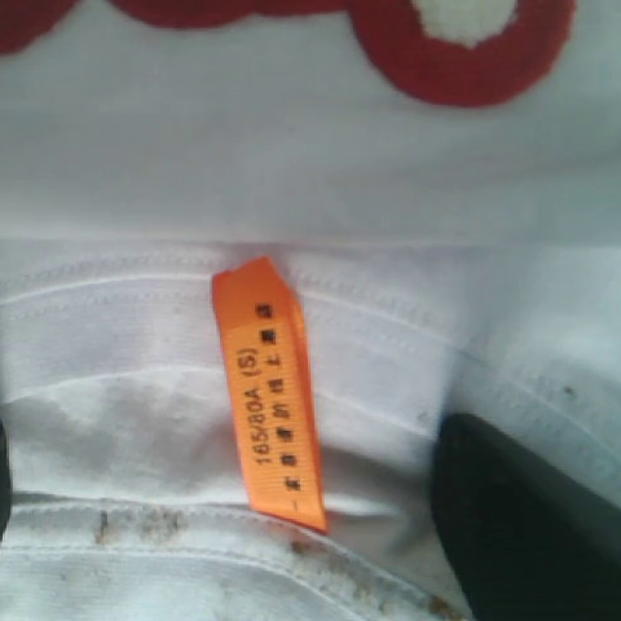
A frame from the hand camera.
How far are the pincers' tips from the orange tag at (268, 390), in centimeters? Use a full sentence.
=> The gap from the gripper tips to the orange tag at (268, 390) is around 2.2 centimeters.
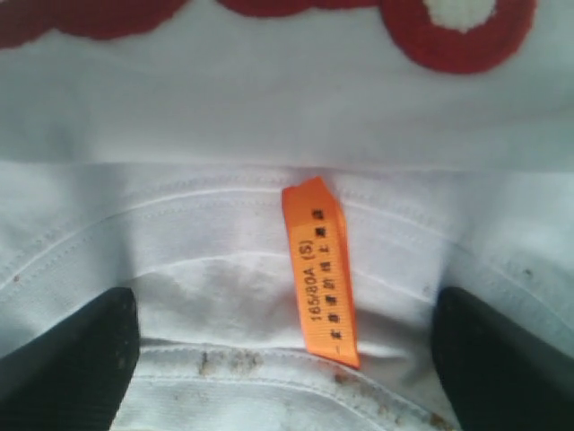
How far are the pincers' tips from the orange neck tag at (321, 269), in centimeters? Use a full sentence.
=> The gap from the gripper tips to the orange neck tag at (321, 269) is around 2.2 centimeters.
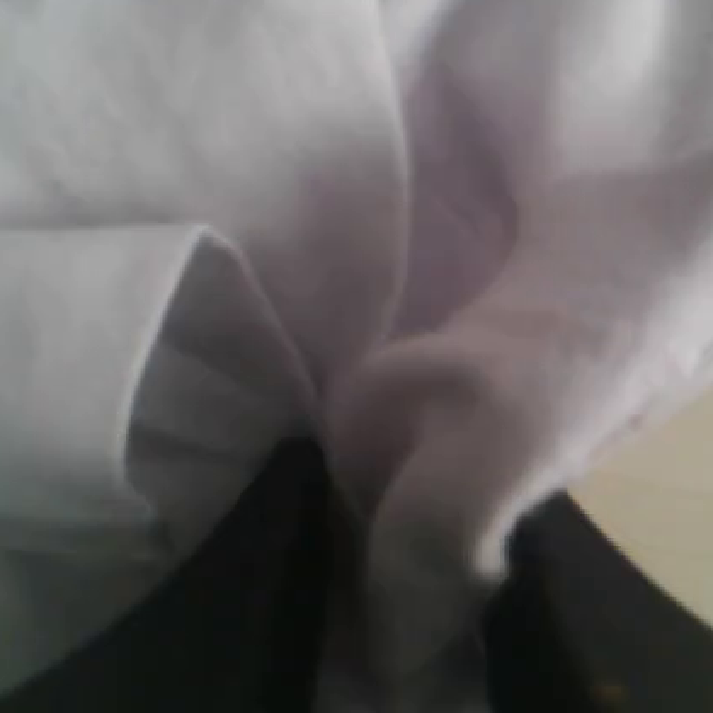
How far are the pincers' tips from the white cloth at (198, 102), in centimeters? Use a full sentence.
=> The gap from the gripper tips to the white cloth at (198, 102) is around 6.0 centimeters.
